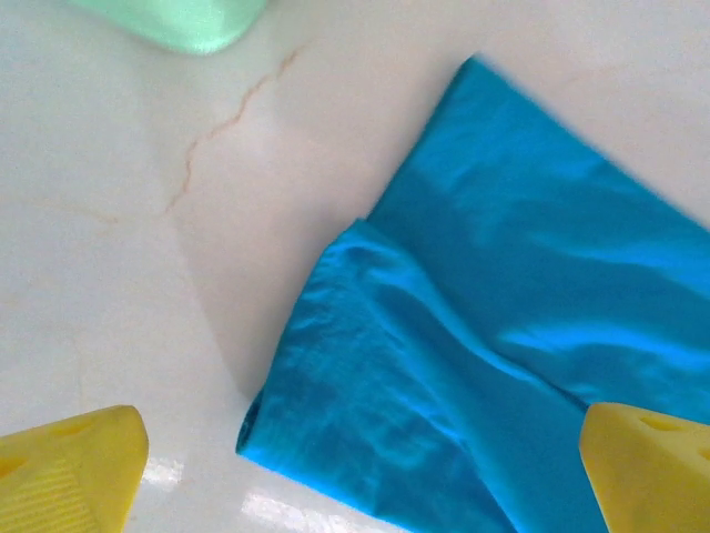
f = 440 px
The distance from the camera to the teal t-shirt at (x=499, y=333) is 8.4 in.
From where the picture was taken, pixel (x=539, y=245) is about 8.4 in away.
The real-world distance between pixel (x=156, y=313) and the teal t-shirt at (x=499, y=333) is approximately 6.4 in.
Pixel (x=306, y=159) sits 7.8 in from the camera.
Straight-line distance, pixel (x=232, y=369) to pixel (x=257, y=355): 0.5 in.
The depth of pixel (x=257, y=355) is 8.0 in.
